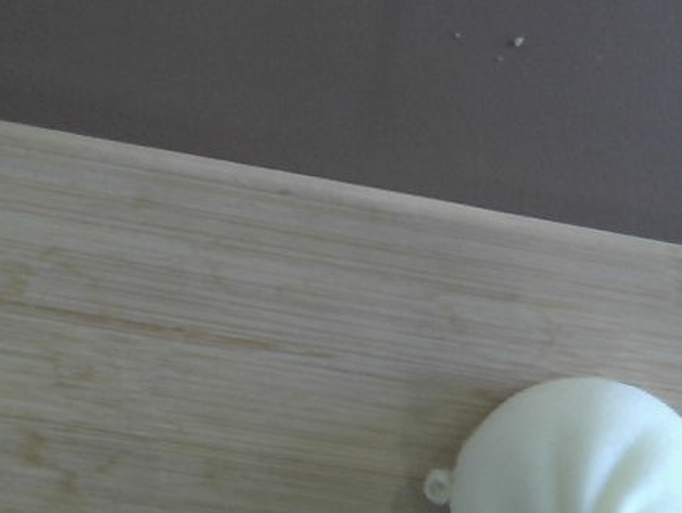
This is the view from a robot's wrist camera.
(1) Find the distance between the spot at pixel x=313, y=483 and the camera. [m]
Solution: Looks like 0.173 m.
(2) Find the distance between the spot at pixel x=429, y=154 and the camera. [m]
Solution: Looks like 0.182 m.
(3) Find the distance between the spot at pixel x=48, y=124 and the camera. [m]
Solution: Looks like 0.178 m.
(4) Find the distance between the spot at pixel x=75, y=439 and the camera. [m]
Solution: Looks like 0.171 m.
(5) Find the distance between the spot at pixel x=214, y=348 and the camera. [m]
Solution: Looks like 0.170 m.
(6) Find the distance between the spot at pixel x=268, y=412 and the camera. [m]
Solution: Looks like 0.172 m.
